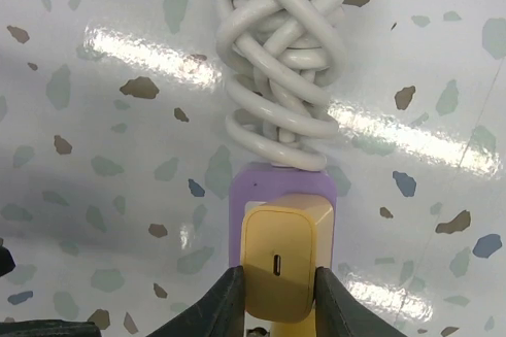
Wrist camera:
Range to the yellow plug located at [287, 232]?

Seen from the camera, the yellow plug located at [287, 232] lies at a depth of 5.5in.

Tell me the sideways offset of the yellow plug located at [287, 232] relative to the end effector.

I need to move sideways to line up with the yellow plug located at [287, 232], and the move is 0.1in right.

